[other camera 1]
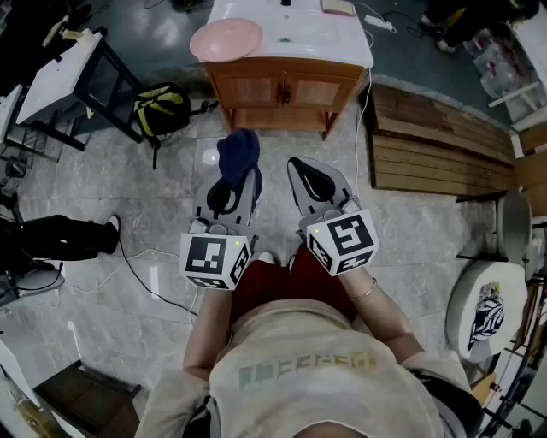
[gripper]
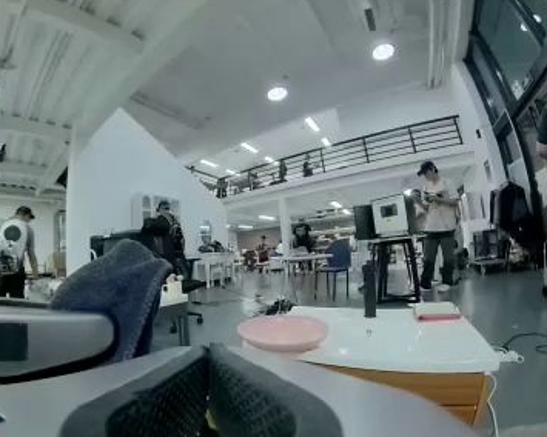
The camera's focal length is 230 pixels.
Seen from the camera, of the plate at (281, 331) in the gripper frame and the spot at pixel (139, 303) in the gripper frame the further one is the plate at (281, 331) in the gripper frame.
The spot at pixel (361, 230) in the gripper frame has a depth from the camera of 3.1 meters.
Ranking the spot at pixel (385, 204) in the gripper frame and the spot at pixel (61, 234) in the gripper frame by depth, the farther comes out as the spot at pixel (61, 234) in the gripper frame.
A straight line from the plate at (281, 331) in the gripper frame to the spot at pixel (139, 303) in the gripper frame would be 0.6 meters long.
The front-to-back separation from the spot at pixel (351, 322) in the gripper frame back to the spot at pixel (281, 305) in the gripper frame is 1.5 meters.
